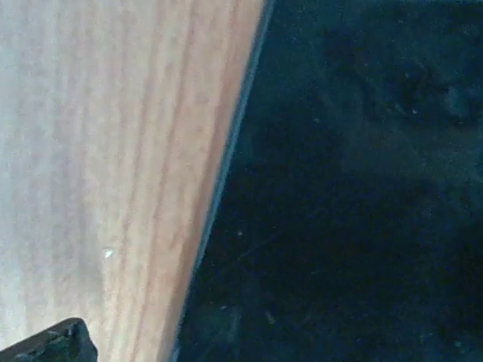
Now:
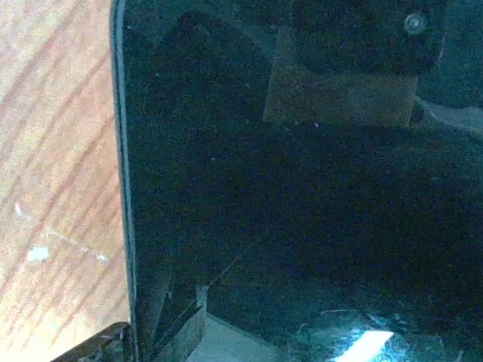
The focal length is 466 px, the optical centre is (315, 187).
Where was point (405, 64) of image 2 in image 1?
moved
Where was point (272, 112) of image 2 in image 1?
moved
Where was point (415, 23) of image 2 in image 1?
moved
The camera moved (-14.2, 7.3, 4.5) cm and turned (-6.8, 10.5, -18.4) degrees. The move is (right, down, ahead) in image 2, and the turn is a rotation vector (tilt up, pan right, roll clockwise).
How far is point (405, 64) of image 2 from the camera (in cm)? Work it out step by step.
Match in image 1: it moved, so can't triangulate
Estimated depth ≈ 6.8 cm
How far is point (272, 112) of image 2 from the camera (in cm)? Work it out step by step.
Match in image 1: it moved, so can't triangulate
Estimated depth ≈ 7.1 cm
